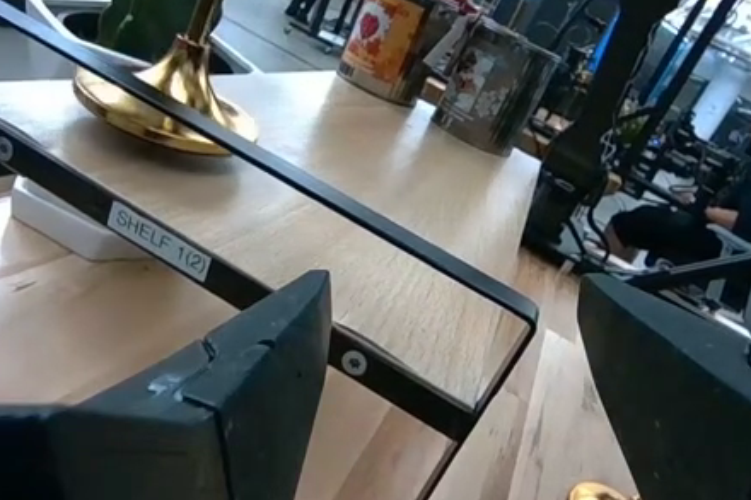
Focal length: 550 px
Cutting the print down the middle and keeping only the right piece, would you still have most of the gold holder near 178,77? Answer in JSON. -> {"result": "no"}
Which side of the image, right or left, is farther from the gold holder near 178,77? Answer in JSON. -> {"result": "right"}
